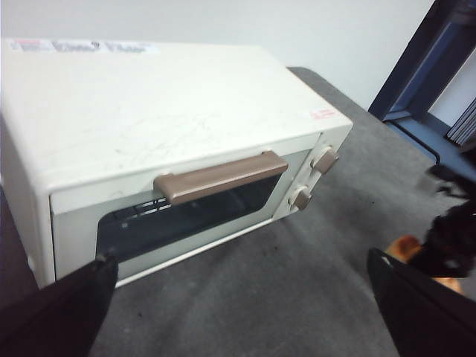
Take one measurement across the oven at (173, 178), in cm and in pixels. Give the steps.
Real size ~ 27.3 cm
Opposite edges: (171, 264), (178, 44)
Size in the image = sqrt((178 - 171)**2 + (264 - 44)**2) = 220 px
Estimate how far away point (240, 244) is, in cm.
49.7
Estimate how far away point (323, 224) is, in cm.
58.9
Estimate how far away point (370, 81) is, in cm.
152.4
